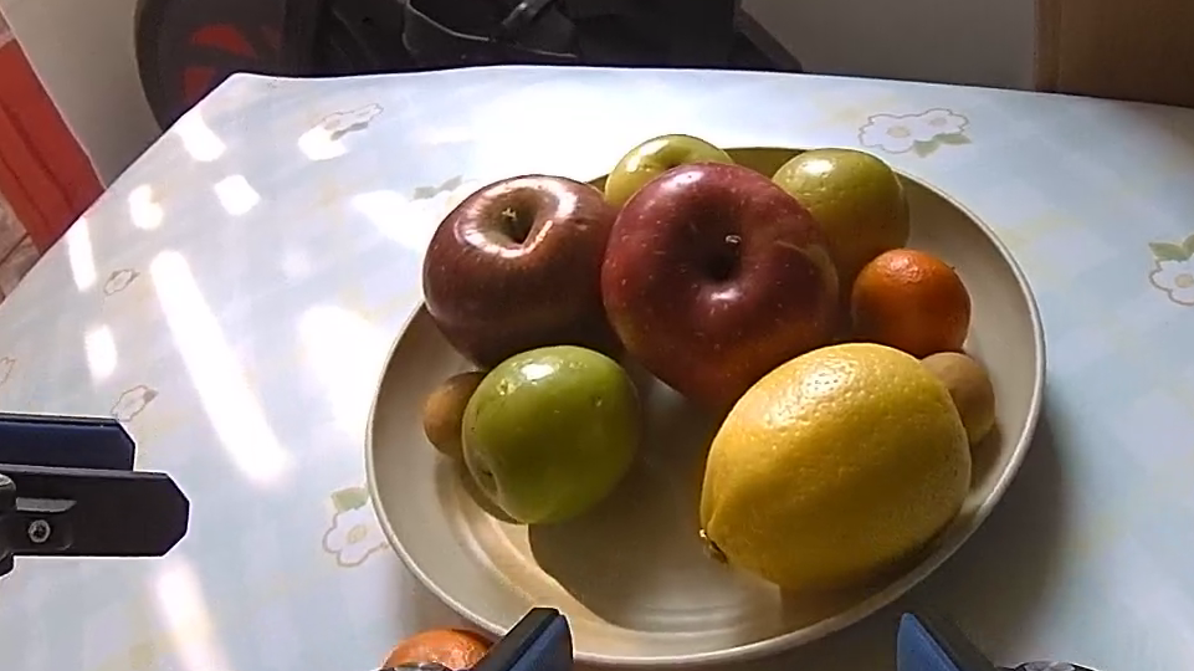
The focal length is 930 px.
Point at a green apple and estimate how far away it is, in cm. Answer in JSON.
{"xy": [553, 435], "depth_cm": 23.2}
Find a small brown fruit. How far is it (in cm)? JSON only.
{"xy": [450, 410], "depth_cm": 26.3}
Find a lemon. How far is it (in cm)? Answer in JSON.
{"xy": [835, 466], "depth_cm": 19.5}
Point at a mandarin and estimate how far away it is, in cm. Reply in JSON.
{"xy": [910, 301], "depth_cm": 25.3}
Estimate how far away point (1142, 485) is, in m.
0.238
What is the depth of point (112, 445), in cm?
20.4
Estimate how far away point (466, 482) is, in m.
0.275
